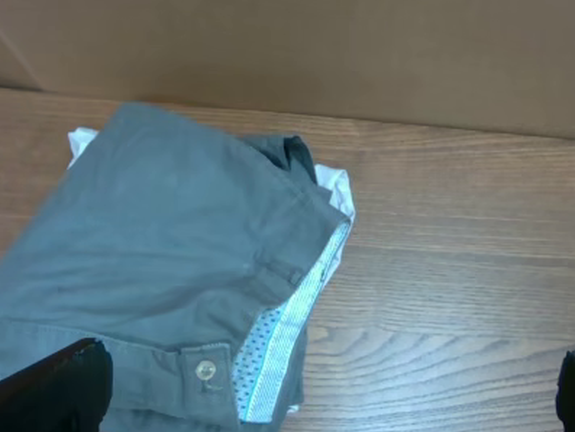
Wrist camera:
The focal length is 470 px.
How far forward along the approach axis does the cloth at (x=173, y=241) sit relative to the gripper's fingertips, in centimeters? 27.7
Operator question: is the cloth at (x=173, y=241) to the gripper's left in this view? Yes
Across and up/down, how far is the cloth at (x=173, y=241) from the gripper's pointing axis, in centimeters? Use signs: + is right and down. [-14.2, 13.9]
